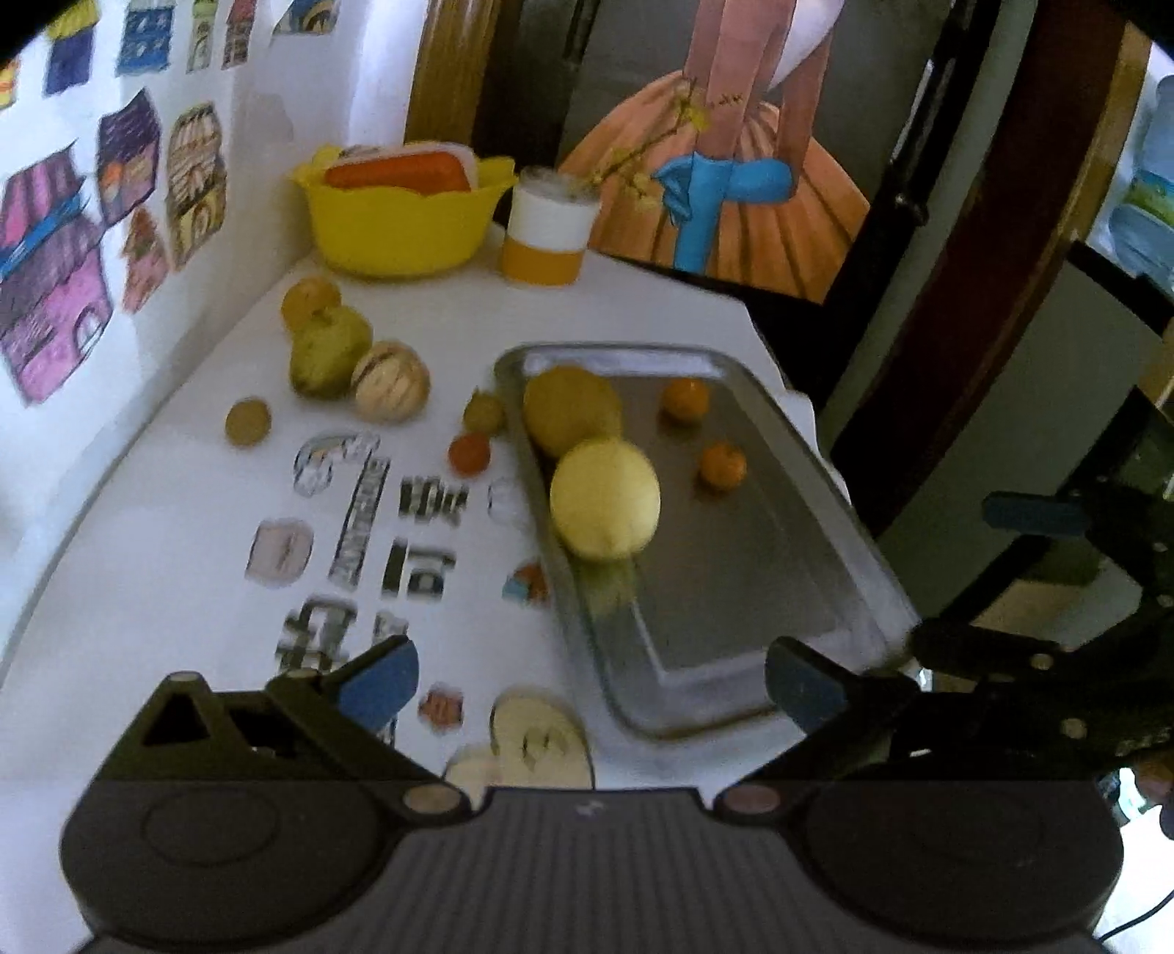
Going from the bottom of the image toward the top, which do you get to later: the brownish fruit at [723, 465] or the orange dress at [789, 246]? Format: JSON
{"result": "the orange dress"}
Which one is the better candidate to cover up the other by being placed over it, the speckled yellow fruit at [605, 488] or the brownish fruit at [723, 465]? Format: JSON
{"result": "the speckled yellow fruit"}
